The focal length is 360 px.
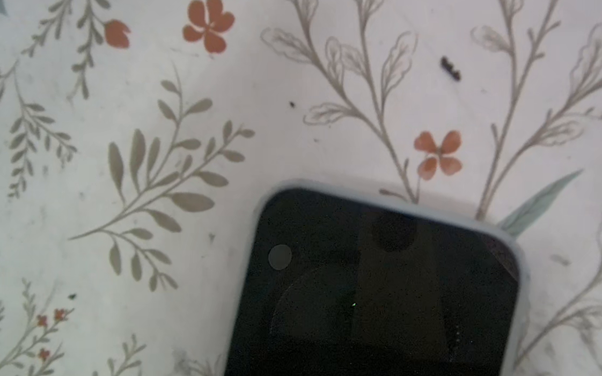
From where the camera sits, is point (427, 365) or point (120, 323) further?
point (120, 323)

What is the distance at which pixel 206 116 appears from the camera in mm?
121

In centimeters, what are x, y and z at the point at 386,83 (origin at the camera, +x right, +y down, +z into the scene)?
(2.6, -2.8, 10.6)

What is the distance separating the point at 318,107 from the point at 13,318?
0.122 m

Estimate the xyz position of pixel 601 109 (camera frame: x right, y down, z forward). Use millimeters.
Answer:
(82, -20, 90)

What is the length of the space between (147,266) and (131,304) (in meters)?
0.013

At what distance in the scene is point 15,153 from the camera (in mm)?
138

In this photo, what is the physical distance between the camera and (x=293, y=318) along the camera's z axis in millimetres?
102

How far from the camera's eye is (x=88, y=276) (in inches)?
4.97

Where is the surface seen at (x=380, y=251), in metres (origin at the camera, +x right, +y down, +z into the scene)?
(0.023, 0.017, 0.098)

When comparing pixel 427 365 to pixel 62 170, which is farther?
pixel 62 170

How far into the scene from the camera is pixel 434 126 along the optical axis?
0.101 metres

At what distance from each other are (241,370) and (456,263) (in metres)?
0.068

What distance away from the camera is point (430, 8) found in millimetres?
105

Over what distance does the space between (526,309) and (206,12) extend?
12.7 centimetres

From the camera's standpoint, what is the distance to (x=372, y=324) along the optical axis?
96mm

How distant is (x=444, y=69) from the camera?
102mm

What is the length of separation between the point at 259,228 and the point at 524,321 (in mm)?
78

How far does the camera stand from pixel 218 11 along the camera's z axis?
12.3 centimetres

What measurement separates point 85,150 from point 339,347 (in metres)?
0.102

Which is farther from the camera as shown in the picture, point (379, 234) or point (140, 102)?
point (140, 102)
